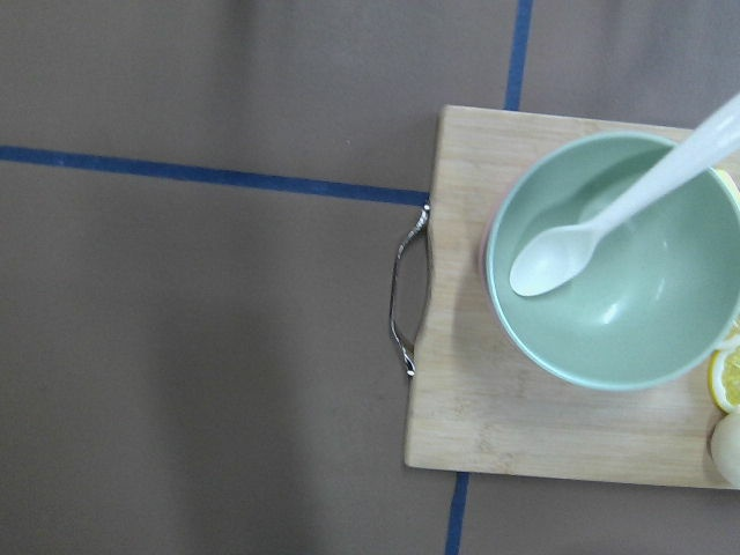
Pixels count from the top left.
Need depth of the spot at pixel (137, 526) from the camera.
~36.0 centimetres.
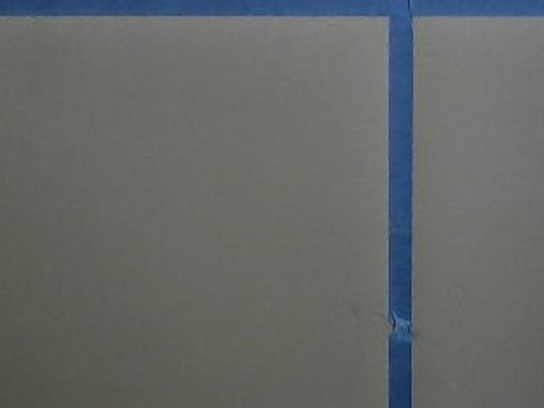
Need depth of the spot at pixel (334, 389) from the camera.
~35.3 centimetres.
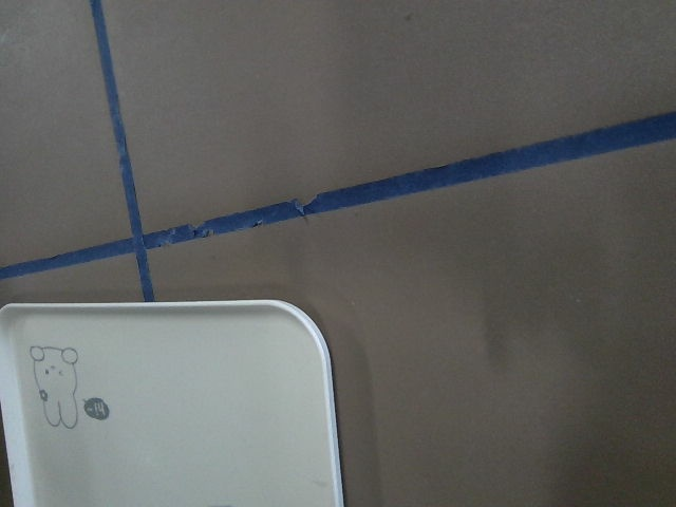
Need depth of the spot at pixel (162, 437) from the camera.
~32.5 centimetres.
